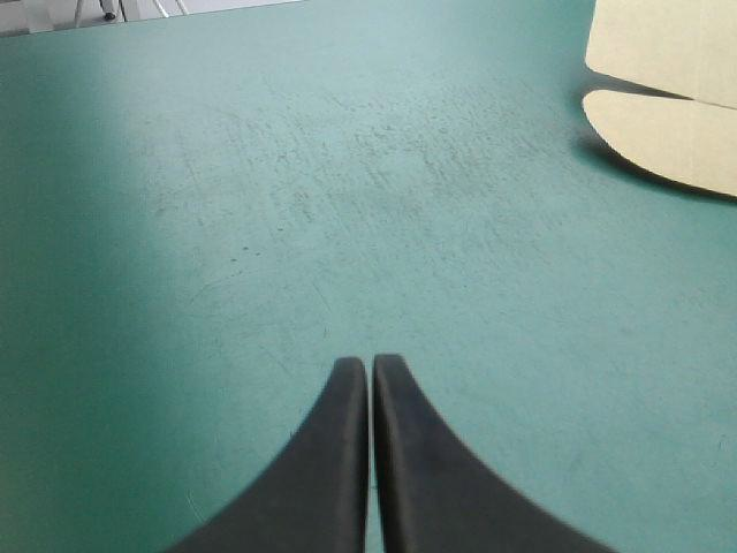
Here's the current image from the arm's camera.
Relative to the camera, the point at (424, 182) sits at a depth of 45.4 centimetres.
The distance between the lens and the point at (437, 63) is 59.8 centimetres.
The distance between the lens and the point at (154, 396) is 31.1 centimetres.
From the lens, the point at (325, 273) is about 37.9 centimetres away.
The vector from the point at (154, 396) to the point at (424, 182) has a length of 25.3 centimetres.
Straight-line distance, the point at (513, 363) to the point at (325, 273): 13.2 centimetres.
